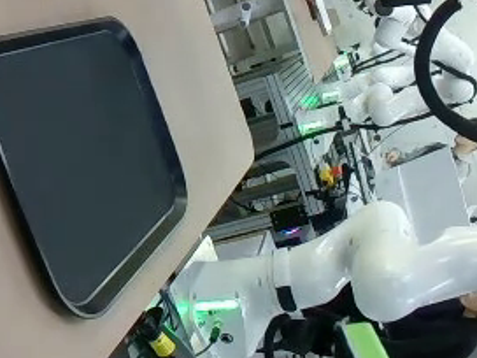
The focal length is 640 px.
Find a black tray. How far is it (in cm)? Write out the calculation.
Position in the image: (67, 102)
Edge pixels: (40, 32), (130, 276)
Span in the image = √((130 - 40)² + (276 - 32)²) = 260 px
Physical span ≈ 26.2 cm
Distance from the camera = focal length · physical span / span in the image = 640 · 26.2 / 260 = 64.5 cm
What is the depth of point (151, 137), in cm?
80.1
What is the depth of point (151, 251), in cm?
68.2
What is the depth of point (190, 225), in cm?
83.2
